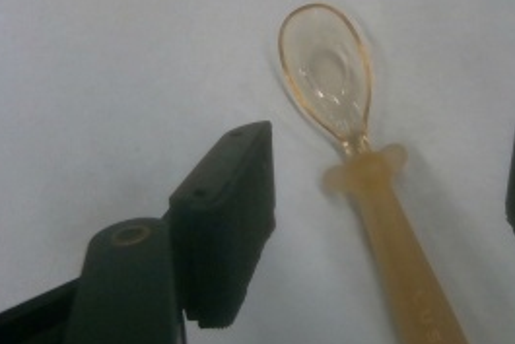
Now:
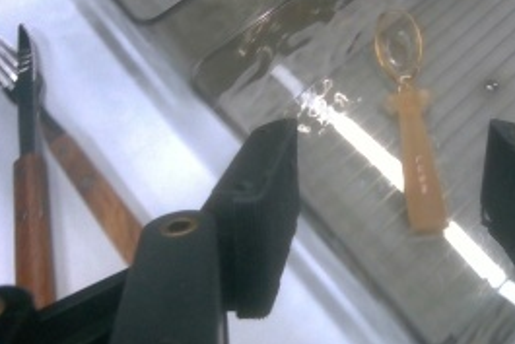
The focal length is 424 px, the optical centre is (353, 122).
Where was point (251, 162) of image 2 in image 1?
on the gripper
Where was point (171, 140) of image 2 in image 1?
out of view
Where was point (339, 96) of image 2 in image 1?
out of view
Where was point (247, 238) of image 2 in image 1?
on the gripper
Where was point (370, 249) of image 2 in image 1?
out of view
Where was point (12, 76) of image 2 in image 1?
out of view
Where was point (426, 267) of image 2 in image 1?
out of view
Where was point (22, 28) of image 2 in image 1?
out of view
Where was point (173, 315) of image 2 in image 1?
on the gripper
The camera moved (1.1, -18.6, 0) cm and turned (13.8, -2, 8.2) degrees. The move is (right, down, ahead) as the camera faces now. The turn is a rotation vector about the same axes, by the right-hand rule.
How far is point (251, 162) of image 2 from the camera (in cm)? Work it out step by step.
Match in image 1: it moves with the camera, so can't triangulate
Depth by eye ≈ 8.2 cm
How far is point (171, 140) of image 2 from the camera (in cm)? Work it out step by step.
Match in image 1: out of view, so can't triangulate
Depth by eye ≈ 24.8 cm
